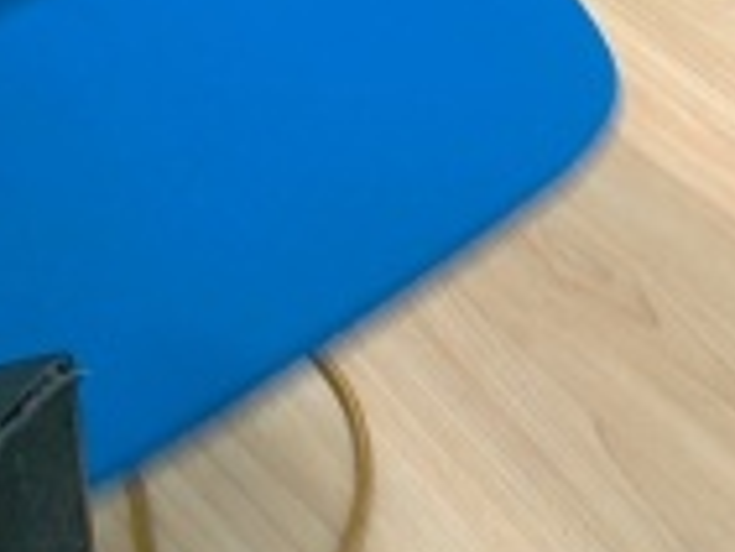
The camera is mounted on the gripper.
- The flat blue bill at [158, 148] from pixel [664, 528], distance?
(A) 0.15 meters
(B) 0.27 meters
(C) 0.08 meters
- B
- how far apart pixel [377, 23] and pixel [638, 13]
(A) 0.40 meters
(B) 0.26 meters
- A
- How far from the camera would you say the flat blue bill at [158, 148] is?
(A) 0.16 meters
(B) 0.33 meters
- A
- Range to pixel [638, 13]?
(A) 1.03 meters
(B) 1.98 meters
(C) 0.54 meters
- C
